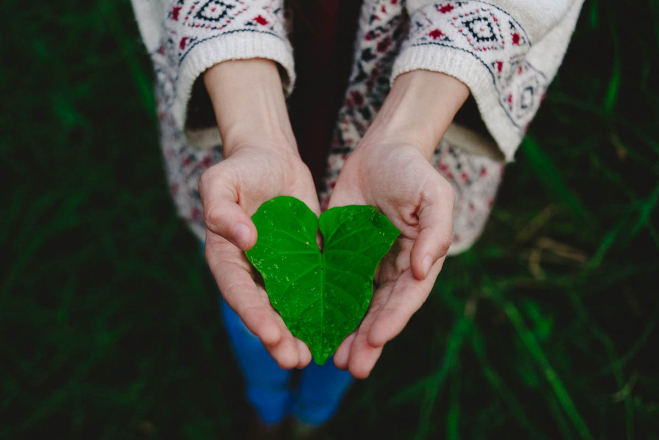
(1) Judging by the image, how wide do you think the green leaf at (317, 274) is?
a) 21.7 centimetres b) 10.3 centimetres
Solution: b)
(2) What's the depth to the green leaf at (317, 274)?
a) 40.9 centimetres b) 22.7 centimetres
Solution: a)
